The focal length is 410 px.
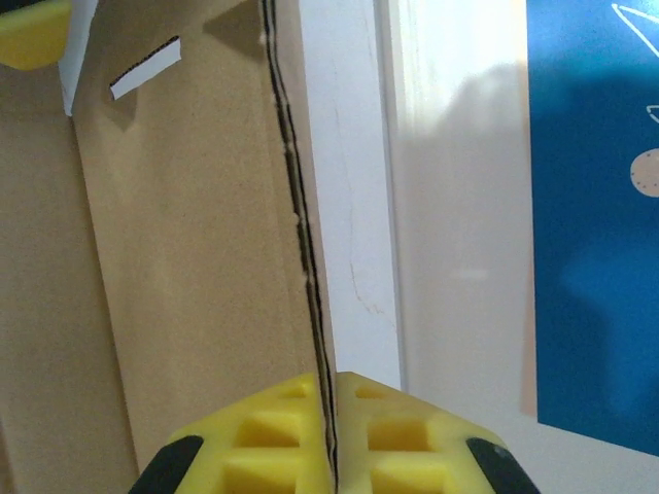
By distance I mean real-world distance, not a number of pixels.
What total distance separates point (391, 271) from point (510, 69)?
0.21 metres

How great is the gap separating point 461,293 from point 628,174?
0.577 ft

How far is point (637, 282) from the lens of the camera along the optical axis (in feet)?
1.04

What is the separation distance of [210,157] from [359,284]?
0.823ft

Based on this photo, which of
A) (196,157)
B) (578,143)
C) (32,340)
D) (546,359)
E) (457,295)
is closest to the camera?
(196,157)

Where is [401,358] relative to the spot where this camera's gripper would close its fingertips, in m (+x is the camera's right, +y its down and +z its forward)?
(0.079, 0.088, 0.347)

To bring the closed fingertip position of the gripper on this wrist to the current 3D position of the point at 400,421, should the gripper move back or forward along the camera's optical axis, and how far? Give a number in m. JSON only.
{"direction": "back", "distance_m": 0.023}

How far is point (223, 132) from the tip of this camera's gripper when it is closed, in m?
0.10

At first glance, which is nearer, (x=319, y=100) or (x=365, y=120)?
(x=319, y=100)

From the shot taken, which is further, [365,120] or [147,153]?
[365,120]

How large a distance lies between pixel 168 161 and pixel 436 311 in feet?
1.14

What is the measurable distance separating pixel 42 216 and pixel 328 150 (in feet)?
0.71

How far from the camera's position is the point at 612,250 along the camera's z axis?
1.064 feet

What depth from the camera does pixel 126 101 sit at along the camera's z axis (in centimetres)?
17.2

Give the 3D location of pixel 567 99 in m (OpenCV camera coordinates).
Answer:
(0.197, -0.121, 0.329)

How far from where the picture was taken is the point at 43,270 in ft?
0.61

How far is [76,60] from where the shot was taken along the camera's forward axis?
0.20 metres

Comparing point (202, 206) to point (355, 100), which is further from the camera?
point (355, 100)

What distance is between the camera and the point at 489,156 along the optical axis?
376 mm

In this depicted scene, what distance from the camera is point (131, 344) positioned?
0.20 metres

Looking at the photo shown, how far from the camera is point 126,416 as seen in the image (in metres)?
0.21

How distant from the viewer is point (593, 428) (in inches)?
13.85

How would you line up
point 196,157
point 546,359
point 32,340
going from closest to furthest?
point 196,157
point 32,340
point 546,359

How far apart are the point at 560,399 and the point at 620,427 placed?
0.05 metres

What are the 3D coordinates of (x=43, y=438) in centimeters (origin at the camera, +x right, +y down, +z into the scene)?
(-13.3, 9.0, 18.8)

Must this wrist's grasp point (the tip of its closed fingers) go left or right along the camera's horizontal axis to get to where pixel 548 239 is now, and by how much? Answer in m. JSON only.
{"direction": "right", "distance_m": 0.193}

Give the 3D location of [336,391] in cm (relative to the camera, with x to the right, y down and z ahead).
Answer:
(0.2, 2.8, 7.7)
